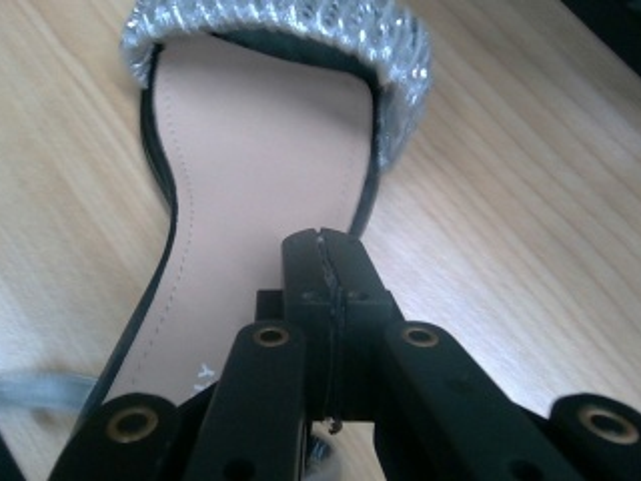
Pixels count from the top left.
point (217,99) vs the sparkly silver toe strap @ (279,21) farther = point (217,99)
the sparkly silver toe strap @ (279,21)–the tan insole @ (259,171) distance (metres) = 0.047
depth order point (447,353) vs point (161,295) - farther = point (161,295)
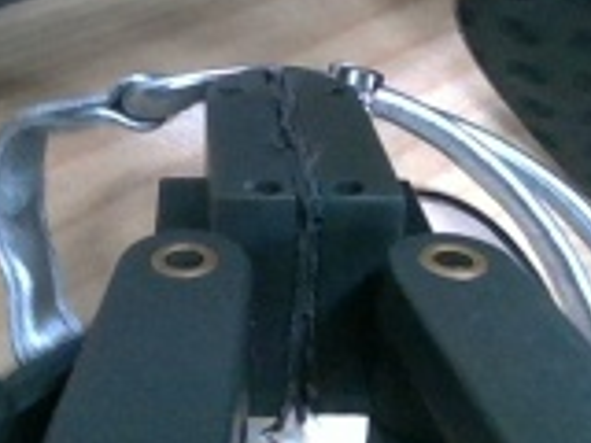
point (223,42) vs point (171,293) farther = point (223,42)
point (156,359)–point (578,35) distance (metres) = 0.112
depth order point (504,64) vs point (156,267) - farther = point (504,64)
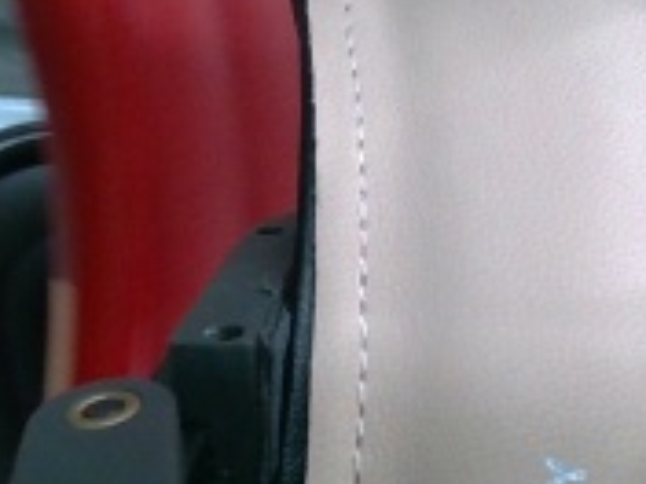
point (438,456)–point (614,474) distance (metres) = 0.019
